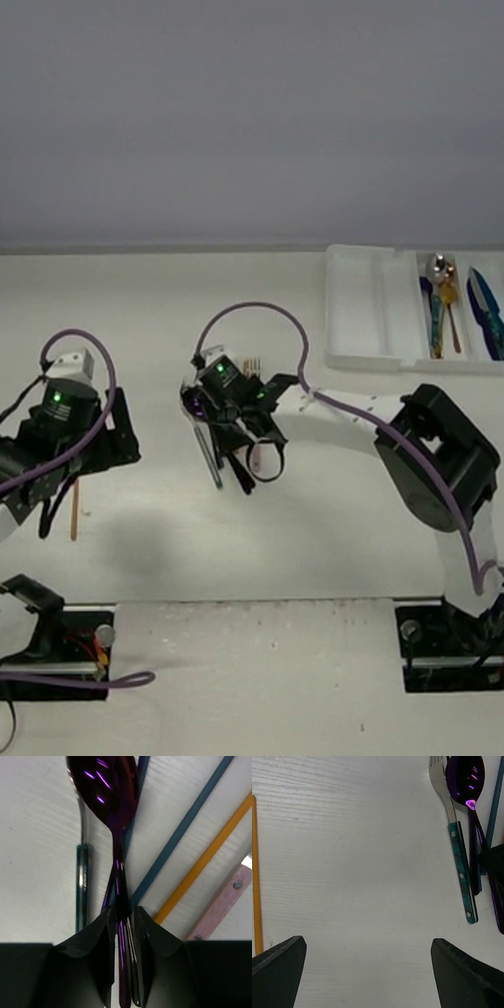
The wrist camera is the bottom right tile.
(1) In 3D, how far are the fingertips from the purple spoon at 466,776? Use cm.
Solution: 21.6 cm from the fingertips.
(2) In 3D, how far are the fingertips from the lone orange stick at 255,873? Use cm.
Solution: 16.2 cm from the fingertips.
